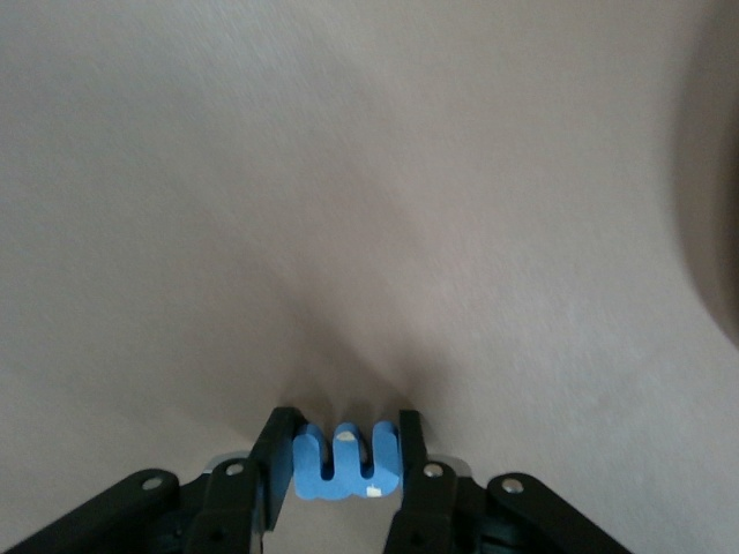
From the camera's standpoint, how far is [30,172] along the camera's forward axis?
146mm

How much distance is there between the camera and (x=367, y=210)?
146mm

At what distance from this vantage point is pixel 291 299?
0.150m

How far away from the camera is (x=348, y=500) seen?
15.5 cm

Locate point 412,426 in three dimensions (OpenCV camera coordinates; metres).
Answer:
(0.013, 0.047, 0.145)

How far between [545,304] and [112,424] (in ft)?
0.510

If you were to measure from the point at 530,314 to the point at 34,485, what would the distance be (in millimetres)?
185

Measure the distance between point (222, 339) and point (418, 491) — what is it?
8.3 cm

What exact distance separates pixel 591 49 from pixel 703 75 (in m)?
0.036

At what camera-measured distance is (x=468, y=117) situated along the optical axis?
0.141 m

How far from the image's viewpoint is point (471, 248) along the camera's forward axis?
0.147m

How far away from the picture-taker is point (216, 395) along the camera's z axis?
0.154 meters

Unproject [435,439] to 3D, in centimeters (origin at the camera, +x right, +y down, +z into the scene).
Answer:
(2.2, 5.5, 15.5)

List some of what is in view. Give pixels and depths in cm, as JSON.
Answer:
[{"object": "blue letter", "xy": [343, 466], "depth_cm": 13.9}]

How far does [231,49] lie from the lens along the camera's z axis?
14.0cm
